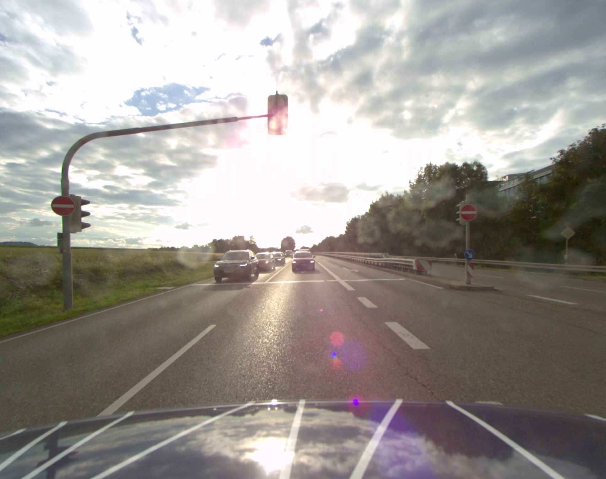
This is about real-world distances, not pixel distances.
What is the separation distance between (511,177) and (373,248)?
33.5 meters

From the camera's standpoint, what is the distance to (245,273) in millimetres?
14564

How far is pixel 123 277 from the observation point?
52.5 feet

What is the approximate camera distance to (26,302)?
32.7 ft

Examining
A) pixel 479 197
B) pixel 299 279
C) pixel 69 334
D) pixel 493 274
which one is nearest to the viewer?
pixel 69 334

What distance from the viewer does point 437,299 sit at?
907cm

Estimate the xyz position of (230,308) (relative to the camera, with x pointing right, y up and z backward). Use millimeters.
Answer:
(-2146, -2049, -8391)

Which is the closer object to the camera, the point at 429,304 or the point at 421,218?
the point at 429,304

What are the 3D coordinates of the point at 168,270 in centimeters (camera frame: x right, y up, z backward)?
(-1013, -234, -2141)

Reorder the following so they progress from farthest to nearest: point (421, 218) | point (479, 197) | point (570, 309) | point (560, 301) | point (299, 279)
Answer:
point (421, 218)
point (479, 197)
point (299, 279)
point (560, 301)
point (570, 309)

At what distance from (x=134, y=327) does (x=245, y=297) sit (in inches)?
168

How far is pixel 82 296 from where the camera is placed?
1226 centimetres

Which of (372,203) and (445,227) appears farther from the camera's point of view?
(372,203)

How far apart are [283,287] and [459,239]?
89.7ft

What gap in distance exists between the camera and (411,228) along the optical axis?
39500 millimetres

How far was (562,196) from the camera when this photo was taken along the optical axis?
18725 millimetres

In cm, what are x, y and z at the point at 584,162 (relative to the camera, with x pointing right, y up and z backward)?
(1708, 461, -1764)

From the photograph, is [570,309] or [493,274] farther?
[493,274]

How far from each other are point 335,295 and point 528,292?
7.29 meters

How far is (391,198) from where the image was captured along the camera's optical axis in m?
61.8

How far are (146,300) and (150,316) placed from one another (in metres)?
3.13

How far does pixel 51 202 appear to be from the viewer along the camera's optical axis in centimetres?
848

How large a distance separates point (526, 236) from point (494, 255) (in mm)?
11999
